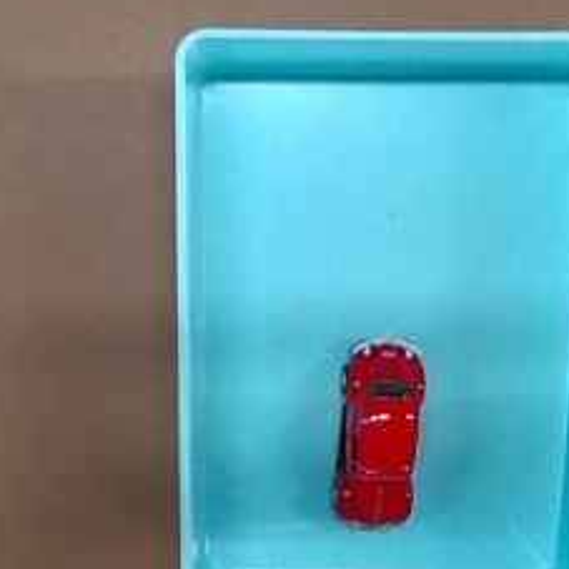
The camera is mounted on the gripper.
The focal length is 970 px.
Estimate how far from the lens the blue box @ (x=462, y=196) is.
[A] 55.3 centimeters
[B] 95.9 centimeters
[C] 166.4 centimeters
A

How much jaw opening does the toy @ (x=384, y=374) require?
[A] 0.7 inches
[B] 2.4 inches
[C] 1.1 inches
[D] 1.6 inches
D

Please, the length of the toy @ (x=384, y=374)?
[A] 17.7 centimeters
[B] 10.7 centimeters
B

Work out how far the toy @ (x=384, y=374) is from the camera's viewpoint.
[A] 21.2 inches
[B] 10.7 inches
A

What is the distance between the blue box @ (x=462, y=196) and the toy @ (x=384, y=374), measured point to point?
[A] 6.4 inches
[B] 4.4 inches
B

